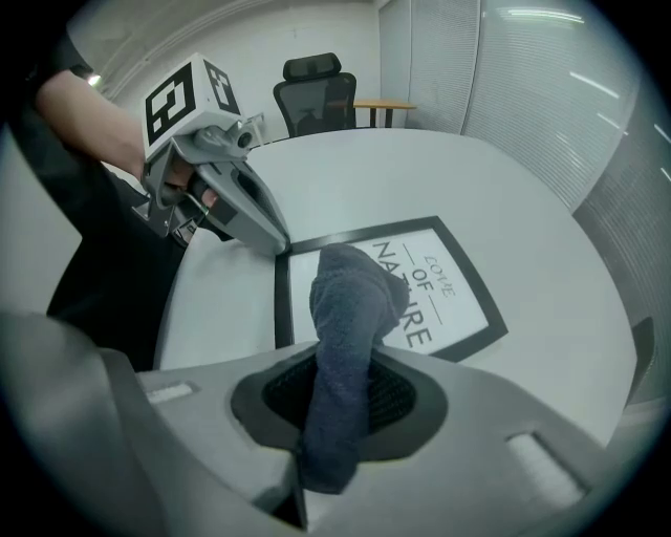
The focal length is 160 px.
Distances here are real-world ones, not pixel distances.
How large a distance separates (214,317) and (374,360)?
6.64 inches

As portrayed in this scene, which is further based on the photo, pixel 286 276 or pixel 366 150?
pixel 366 150

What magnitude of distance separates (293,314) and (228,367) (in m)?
0.083

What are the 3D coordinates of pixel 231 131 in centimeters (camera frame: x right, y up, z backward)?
(-10.3, 12.8, -10.8)

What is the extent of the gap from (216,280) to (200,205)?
100mm

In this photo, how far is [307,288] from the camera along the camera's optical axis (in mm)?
151

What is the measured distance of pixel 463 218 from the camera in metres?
0.187

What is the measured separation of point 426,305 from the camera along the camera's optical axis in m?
0.131

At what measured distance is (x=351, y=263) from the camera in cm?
11.2

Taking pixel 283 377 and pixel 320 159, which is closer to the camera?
pixel 283 377

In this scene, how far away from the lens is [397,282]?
12.2 cm

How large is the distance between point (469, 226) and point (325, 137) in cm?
47.3

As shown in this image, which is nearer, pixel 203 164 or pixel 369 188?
pixel 203 164

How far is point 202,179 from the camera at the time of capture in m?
0.094

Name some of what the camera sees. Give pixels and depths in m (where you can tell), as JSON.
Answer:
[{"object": "pale table", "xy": [419, 168], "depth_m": 0.267}, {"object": "office chair", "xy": [315, 89]}, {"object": "dark cloth", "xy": [351, 304], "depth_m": 0.092}]

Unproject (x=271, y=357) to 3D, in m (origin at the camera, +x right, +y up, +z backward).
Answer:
(-0.036, -0.050, -0.076)

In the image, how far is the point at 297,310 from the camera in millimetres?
140

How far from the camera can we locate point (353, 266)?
11.1cm
